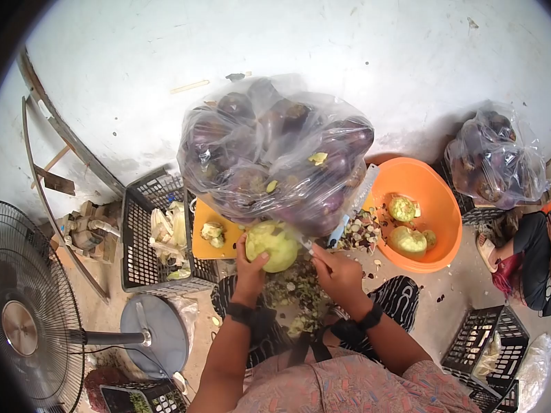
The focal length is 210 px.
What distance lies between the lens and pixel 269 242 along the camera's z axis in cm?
39.8

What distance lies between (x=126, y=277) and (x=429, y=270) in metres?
1.127

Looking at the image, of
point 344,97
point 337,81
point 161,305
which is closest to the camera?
point 337,81

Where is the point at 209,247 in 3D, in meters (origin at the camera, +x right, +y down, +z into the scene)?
(-0.202, 0.122, 0.614)

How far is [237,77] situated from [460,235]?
3.379ft

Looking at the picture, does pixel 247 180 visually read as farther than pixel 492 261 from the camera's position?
No

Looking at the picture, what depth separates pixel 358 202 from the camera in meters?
0.620

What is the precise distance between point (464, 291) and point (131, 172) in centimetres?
176.1

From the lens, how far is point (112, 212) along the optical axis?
1.032 meters

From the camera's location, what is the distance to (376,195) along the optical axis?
924mm

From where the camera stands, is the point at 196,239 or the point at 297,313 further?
the point at 297,313

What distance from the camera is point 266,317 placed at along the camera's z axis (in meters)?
0.395

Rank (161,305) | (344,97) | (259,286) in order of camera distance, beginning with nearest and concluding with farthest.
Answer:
1. (259,286)
2. (344,97)
3. (161,305)

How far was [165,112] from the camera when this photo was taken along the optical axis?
63.5cm

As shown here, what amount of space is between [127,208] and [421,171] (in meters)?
1.324

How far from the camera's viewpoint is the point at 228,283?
44.1 centimetres

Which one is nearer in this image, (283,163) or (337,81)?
(283,163)

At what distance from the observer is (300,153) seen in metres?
0.422

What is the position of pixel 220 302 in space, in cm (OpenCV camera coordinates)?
(-12.8, 21.2, 42.9)

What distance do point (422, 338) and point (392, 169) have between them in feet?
2.626

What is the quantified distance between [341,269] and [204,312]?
2.359 feet

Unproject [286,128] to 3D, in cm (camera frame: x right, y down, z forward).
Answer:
(2.8, -21.6, 55.7)

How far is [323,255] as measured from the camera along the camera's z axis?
0.362 meters
